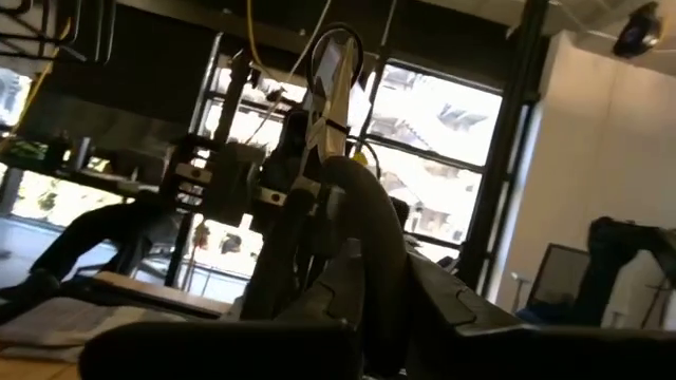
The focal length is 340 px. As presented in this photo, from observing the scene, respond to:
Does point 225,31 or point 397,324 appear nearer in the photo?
point 397,324

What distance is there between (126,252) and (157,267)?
0.246m

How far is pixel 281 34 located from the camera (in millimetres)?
3379

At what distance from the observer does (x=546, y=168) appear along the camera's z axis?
3.092 metres

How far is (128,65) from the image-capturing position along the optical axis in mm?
3240

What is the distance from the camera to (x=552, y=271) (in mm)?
2577

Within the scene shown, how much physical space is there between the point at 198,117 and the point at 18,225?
79.54 inches

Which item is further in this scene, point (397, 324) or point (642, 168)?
point (642, 168)

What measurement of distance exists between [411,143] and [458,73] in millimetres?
829

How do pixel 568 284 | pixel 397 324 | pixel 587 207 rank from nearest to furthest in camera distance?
pixel 397 324, pixel 568 284, pixel 587 207

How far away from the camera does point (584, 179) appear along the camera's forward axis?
3.087m

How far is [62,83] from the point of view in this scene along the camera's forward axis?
10.371 feet

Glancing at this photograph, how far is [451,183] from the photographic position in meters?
3.204

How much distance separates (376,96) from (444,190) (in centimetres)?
109.5

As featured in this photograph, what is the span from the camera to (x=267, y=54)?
337.1 cm

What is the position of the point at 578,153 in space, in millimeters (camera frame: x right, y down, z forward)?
(2179, -367, 3108)

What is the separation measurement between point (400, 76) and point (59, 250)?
2997 mm

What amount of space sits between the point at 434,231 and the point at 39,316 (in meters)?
2.980

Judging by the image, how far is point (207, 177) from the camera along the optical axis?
0.842 feet

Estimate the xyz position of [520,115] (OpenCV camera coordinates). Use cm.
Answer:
(35.9, -15.6, 67.9)

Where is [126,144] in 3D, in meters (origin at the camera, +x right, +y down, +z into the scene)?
(-1.950, -0.449, 3.077)

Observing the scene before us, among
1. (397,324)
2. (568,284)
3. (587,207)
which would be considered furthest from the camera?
(587,207)

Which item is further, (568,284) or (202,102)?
(202,102)
